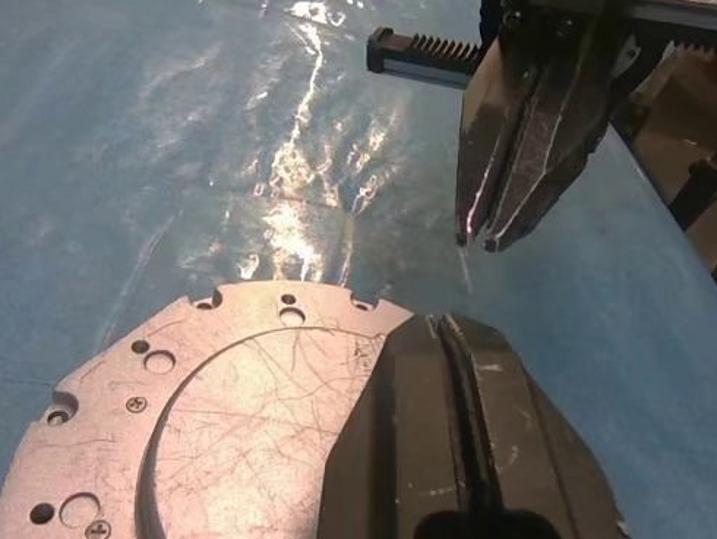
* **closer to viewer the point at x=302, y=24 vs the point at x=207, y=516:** the point at x=207, y=516
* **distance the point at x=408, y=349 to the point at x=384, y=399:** 0.013 m
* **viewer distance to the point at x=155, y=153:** 0.218 m
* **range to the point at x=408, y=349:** 0.088 m
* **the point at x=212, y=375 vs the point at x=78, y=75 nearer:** the point at x=212, y=375
